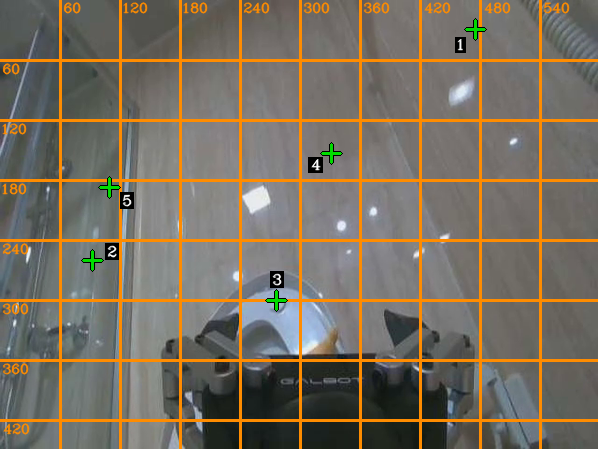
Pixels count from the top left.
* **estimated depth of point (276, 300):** 632 mm
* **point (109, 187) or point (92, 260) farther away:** point (109, 187)
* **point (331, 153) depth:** 1092 mm
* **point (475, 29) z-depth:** 449 mm
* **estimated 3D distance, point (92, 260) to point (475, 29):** 1224 mm
